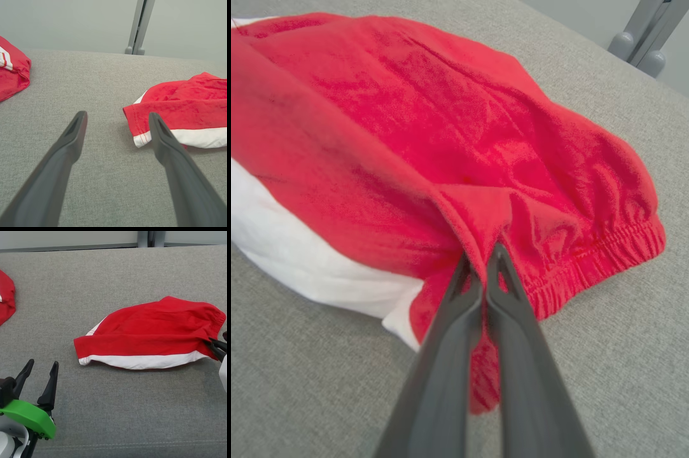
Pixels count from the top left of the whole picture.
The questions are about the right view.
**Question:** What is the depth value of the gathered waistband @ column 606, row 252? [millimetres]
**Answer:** About 143 millimetres

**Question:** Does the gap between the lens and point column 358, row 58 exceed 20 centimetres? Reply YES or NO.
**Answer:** NO

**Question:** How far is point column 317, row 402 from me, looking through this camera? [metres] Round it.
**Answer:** About 0.14 metres

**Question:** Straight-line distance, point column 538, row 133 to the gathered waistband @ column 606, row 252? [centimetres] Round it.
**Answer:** About 6 centimetres

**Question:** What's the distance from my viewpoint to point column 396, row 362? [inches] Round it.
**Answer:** About 6 inches

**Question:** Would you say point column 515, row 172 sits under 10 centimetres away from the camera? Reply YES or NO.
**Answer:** NO

